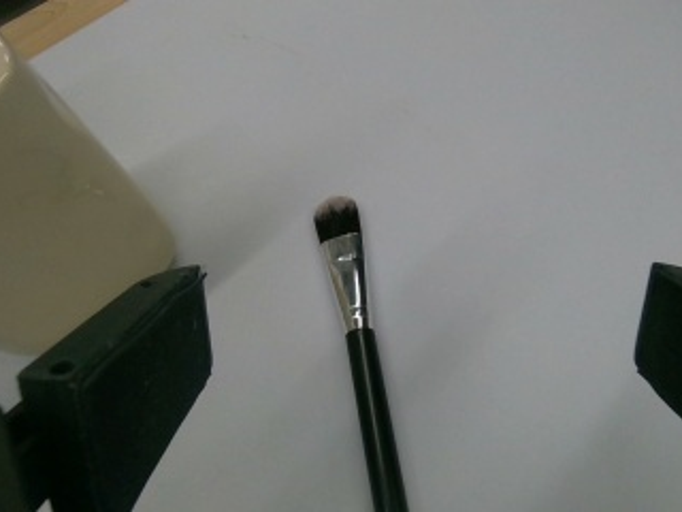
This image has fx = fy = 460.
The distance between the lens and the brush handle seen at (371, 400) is 173mm.
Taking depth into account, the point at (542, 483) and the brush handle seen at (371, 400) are 66mm apart.
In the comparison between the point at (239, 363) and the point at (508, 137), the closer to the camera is the point at (239, 363).
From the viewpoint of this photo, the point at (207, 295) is 212mm away.
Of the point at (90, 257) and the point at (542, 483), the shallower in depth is the point at (542, 483).
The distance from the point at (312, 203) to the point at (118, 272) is 90mm.
